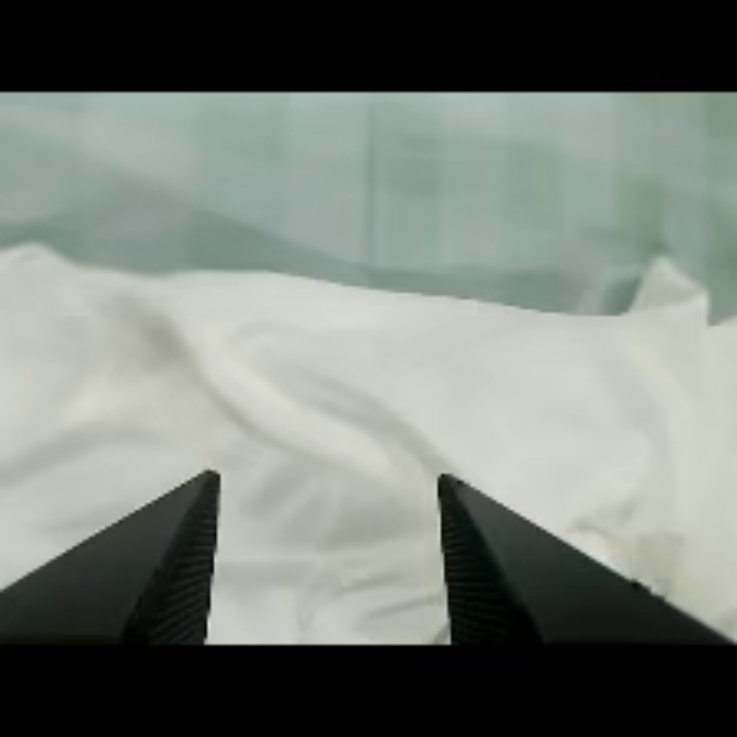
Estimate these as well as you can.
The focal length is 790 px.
Could you estimate how far the surface at 636,524 is from the camera, in inches? Tell me briefly.
Answer: Looks like 16.2 inches.
Who's closer to the camera, the surface at 603,176 or the surface at 47,505? Tell me briefly.
Answer: The surface at 47,505 is in front.
The surface at 310,366 — depth, in inches? Tell me briefly.
Answer: 12.6 inches, roughly.
between the surface at 620,383 and the surface at 370,228 which is further from camera
Tell me briefly.
Answer: The surface at 620,383 is further away.
distance camera the surface at 699,337
Answer in inches. Tell me briefly.
Answer: I'd say 17.7 inches.
Please estimate how far the surface at 310,366 lies from the surface at 370,228. Answer in inches. Tell me briefly.
Answer: About 2.7 inches, straight-line.
I need the actual distance from the surface at 603,176 to the surface at 699,337, not the on-screen one. Answer in inches. Tell me briefly.
Answer: Somewhere around 4.4 inches.
